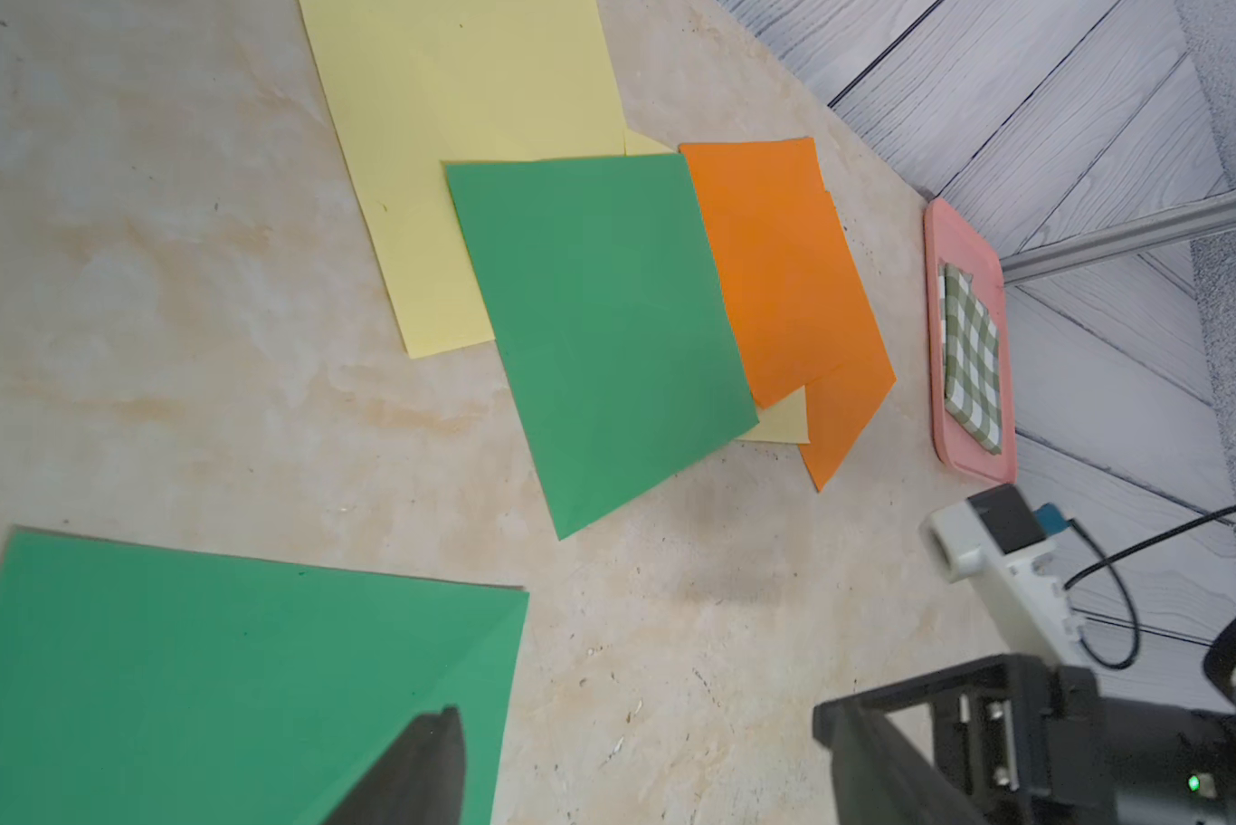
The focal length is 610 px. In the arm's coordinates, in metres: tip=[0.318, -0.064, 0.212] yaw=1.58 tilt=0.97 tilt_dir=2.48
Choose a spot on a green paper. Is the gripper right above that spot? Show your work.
Green paper: pixel (590, 253)
Where the gripper would land: (292, 613)
Error right in the picture ≈ 0.141 m
Error up in the picture ≈ 0.182 m
Picture right, in the arm's axes = (cos(yaw), sin(yaw)) = (cos(1.58), sin(1.58)) = (-0.009, 1.000)
Picture up, in the arm's axes = (-sin(yaw), cos(yaw)) = (-1.000, -0.009)
Move = error right * picture right + error up * picture up = 0.141 * (-0.009, 1.000) + 0.182 * (-1.000, -0.009) = (-0.183, 0.139) m
Target = tip + move = (0.318, -0.064) + (-0.183, 0.139) = (0.135, 0.075) m
Length of the move = sqrt((-0.183)^2 + 0.139^2) = 0.230 m
Lined up (within 0.02 m)? 0.230 >= 0.02, so no
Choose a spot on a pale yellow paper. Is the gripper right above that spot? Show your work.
Pale yellow paper: pixel (463, 61)
Where the gripper would land: (292, 613)
Error right in the picture ≈ 0.052 m
Error up in the picture ≈ 0.258 m
Picture right, in the arm's axes = (cos(yaw), sin(yaw)) = (cos(1.58), sin(1.58)) = (-0.009, 1.000)
Picture up, in the arm's axes = (-sin(yaw), cos(yaw)) = (-1.000, -0.009)
Move = error right * picture right + error up * picture up = 0.052 * (-0.009, 1.000) + 0.258 * (-1.000, -0.009) = (-0.258, 0.050) m
Target = tip + move = (0.318, -0.064) + (-0.258, 0.050) = (0.060, -0.014) m
Length of the move = sqrt((-0.258)^2 + 0.050^2) = 0.263 m
Lined up (within 0.02 m)? 0.263 >= 0.02, so no
